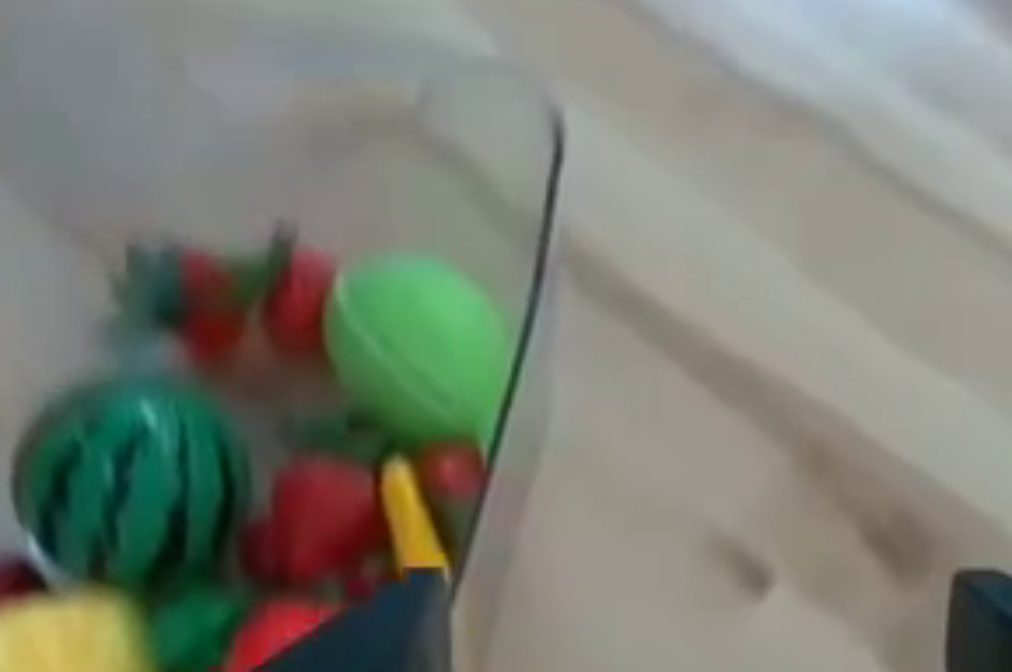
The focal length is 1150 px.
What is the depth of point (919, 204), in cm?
40.0
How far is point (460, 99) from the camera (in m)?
0.430
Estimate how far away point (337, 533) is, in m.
0.312
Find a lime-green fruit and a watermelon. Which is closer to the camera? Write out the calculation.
Lime-green fruit: pixel (411, 320), depth ≈ 33.3 cm
Watermelon: pixel (131, 467), depth ≈ 30.3 cm
Comparison: 30.3 < 33.3
Answer: watermelon
